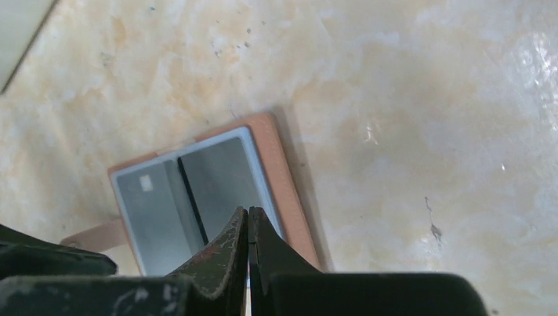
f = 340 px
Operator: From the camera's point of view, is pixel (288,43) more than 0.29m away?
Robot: no
